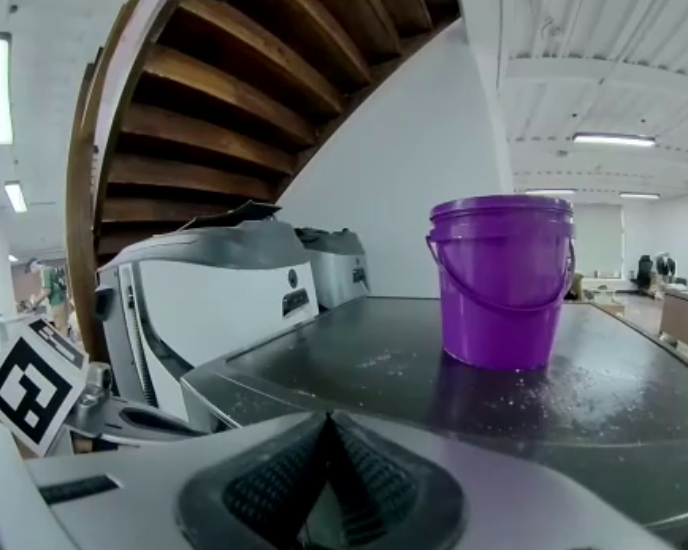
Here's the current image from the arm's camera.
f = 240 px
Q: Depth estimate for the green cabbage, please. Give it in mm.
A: no green cabbage in this image
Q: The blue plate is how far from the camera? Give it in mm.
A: not in view
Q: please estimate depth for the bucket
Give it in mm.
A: 204
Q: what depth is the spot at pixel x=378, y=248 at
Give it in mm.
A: 1554
